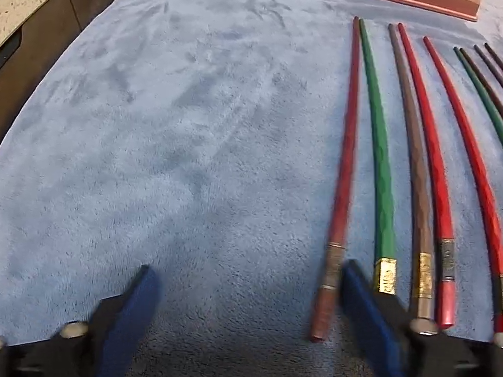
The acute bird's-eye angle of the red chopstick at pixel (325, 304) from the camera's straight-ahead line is 16°.
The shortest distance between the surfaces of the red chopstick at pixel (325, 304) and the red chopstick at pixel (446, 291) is 1 inch.
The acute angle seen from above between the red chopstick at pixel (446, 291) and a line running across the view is 84°.
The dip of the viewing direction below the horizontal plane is 59°.
